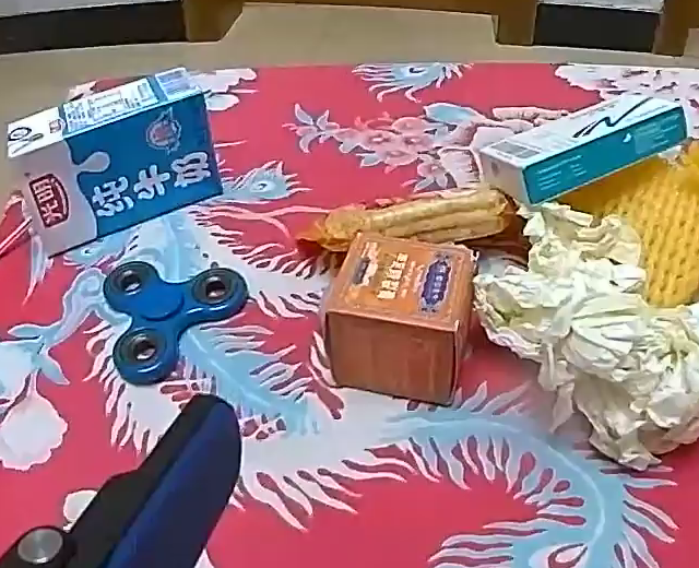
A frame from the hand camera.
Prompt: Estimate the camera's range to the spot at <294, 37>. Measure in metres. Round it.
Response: 1.80 m

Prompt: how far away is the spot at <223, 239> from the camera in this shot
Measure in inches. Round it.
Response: 13 in

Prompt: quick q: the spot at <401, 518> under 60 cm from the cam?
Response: Yes

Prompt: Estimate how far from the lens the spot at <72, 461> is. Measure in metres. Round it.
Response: 0.25 m

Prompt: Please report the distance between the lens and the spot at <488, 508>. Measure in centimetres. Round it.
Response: 23 cm

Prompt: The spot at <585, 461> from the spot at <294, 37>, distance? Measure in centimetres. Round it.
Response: 175 cm

